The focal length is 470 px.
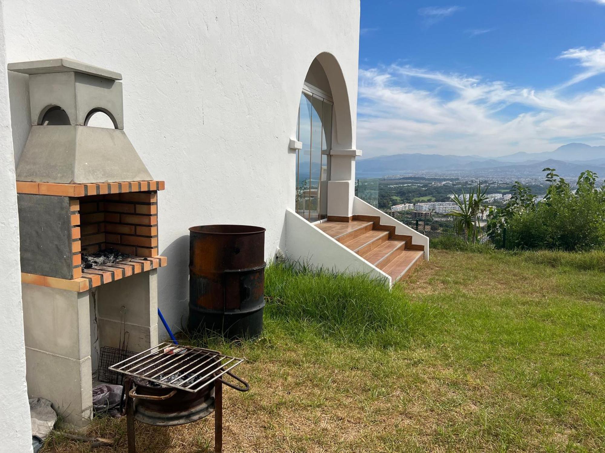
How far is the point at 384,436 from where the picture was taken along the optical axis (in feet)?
10.3

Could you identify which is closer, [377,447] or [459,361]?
[377,447]

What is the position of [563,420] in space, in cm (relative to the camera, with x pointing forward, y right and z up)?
(335, 188, -140)

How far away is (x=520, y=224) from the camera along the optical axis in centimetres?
1144

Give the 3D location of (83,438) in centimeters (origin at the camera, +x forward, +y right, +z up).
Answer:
(285, -134, -130)

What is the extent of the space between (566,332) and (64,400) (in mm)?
5013

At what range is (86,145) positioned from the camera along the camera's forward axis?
2.92 m

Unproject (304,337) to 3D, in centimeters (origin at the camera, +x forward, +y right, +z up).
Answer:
(462, 2, -111)

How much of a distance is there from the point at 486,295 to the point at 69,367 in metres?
5.81

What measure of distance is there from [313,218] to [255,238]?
5640 mm

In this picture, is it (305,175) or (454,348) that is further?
(305,175)

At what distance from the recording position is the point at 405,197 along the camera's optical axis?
1534 centimetres

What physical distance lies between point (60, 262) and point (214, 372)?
1143mm

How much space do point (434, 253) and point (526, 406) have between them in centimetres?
733

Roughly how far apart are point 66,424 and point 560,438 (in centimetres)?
325

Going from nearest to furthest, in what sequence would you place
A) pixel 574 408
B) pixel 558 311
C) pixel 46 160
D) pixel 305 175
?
pixel 46 160 → pixel 574 408 → pixel 558 311 → pixel 305 175

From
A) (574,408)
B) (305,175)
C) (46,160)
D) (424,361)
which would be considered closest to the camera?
(46,160)

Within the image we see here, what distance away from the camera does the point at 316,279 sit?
18.6 ft

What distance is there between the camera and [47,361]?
2.98m

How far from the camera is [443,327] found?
5188mm

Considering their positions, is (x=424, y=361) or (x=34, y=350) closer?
(x=34, y=350)

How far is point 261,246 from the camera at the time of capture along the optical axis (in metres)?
4.52

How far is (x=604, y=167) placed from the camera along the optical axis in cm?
7038
